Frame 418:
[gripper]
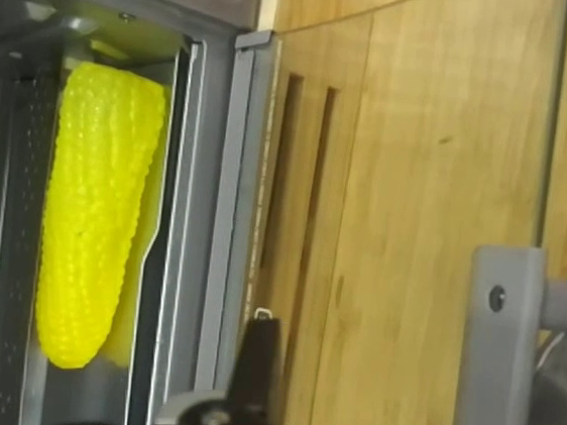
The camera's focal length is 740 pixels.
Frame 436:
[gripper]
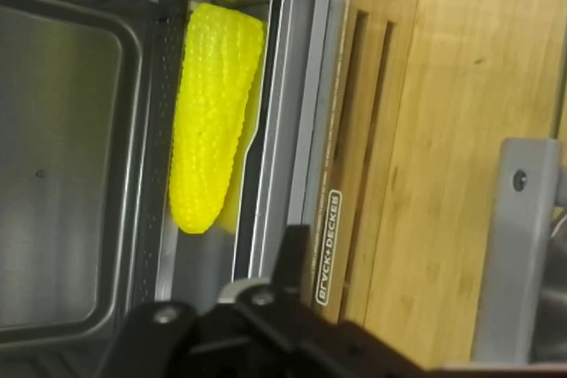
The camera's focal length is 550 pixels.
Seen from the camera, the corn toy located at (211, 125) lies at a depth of 36.1 centimetres.
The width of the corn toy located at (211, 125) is 4.7 centimetres.
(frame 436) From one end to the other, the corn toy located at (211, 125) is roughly 15.9 centimetres.
